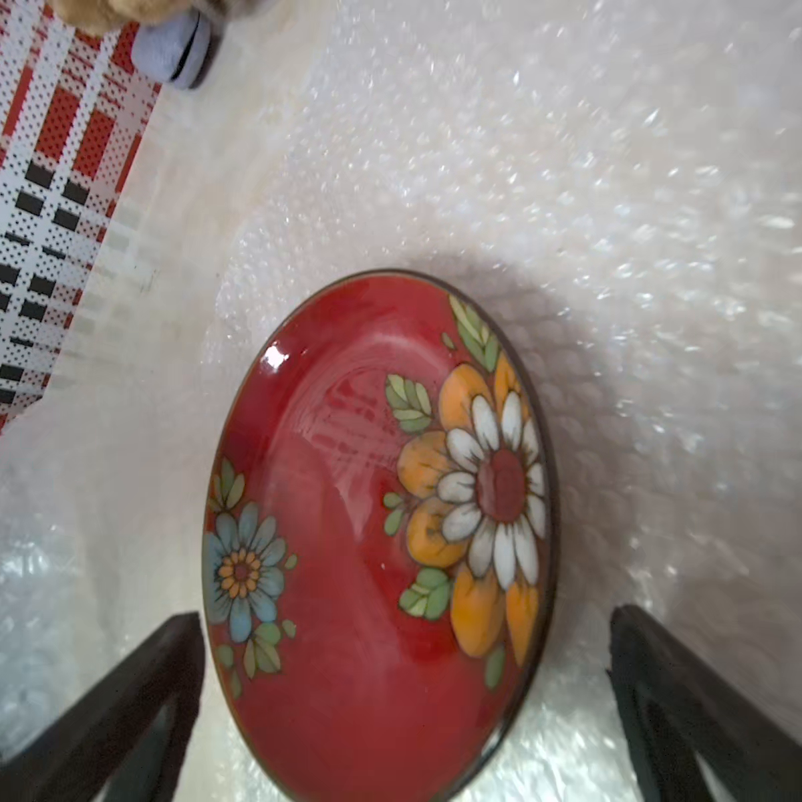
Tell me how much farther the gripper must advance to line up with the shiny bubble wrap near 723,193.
The shiny bubble wrap near 723,193 is 6 centimeters ahead.
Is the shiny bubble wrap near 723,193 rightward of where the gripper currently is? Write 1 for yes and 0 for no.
1
